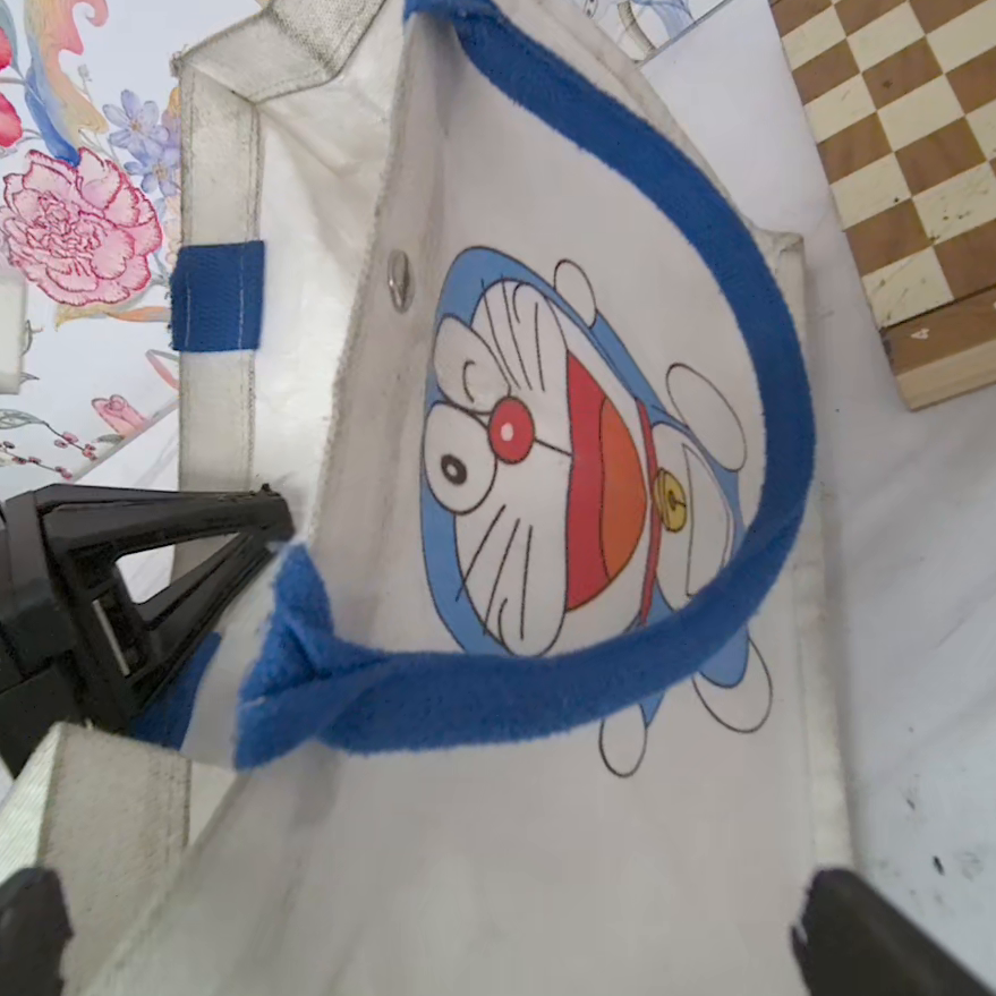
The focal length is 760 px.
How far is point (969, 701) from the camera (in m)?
0.25
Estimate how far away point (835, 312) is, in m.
0.33
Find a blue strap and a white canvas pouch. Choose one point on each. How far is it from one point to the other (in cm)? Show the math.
Blue strap: pixel (215, 270), depth ≈ 27.9 cm
White canvas pouch: pixel (570, 425), depth ≈ 19.3 cm
Gap in the image plane ≈ 12.9 cm
Depth gap = 27.9 − 19.3 = 8.6 cm
Straight-line distance = √(gap in the image plane² + depth gap²) = √(12.9² + 8.6²) = 15.5 cm
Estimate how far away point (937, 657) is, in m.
0.26
